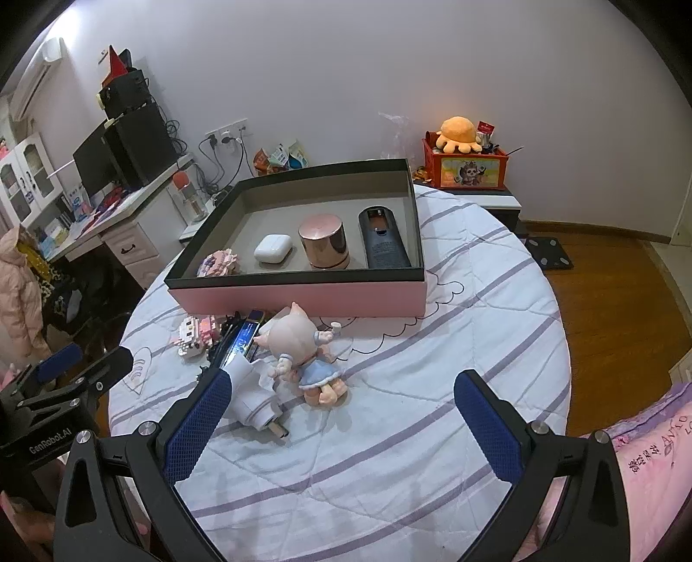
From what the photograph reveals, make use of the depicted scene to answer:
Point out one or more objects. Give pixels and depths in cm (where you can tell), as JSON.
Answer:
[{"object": "white charger", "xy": [255, 402], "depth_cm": 18.2}, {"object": "brick cat", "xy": [195, 333], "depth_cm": 24.9}, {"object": "white earbud case", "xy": [273, 247], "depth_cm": 31.4}, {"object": "orange toy box", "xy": [465, 167], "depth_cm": 87.4}, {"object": "rose-gold jar", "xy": [323, 242], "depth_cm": 26.0}, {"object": "pink box", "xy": [303, 298]}]

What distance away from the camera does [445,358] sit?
0.678 ft

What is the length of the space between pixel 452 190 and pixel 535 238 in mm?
746

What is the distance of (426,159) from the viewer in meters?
1.025

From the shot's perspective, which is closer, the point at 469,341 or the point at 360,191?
the point at 469,341

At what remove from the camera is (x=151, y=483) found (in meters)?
0.041

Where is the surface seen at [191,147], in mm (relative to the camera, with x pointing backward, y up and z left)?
(-1088, 788, 788)

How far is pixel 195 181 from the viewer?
3.818ft

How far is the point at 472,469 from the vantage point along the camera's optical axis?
0.142 metres

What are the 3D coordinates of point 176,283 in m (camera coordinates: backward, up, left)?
(-0.264, 0.015, 0.188)

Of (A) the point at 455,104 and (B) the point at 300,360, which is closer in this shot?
(B) the point at 300,360

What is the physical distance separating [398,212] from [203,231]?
27.5cm

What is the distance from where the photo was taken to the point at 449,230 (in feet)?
1.015

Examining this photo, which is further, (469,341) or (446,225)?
(446,225)

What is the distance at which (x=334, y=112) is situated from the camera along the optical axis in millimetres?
961

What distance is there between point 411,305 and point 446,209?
187mm

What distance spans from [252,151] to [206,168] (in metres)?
0.286

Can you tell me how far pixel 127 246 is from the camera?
894 millimetres
